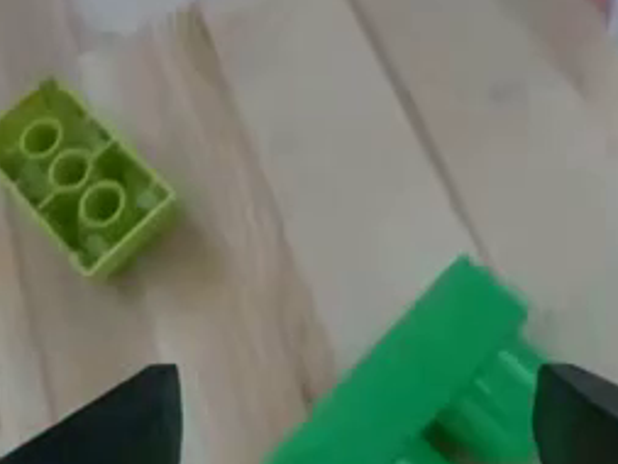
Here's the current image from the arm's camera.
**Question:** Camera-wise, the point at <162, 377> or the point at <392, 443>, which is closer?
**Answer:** The point at <162, 377> is closest.

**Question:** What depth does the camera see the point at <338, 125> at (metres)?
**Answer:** 0.231 metres from the camera.

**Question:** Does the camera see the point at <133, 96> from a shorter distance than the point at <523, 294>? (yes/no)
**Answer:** No

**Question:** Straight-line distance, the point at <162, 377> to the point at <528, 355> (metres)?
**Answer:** roughly 0.095 metres

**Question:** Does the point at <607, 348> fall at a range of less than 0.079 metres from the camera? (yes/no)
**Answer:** No

